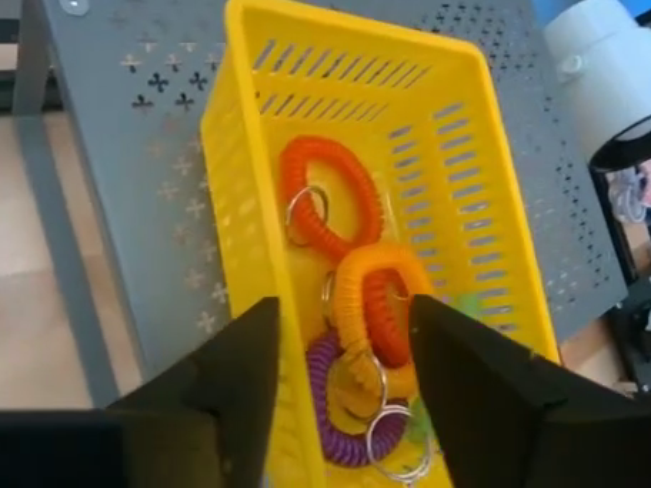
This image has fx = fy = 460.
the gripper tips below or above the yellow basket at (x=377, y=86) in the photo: below
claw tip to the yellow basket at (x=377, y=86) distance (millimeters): 106
